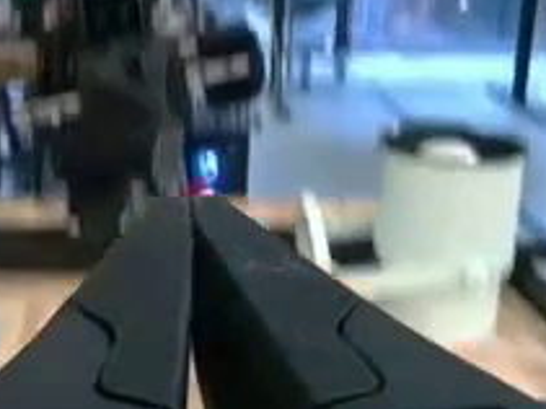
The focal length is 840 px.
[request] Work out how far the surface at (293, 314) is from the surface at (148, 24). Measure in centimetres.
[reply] 53
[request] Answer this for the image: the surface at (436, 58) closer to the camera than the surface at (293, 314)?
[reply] No.
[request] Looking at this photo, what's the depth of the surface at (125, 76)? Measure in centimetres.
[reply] 56
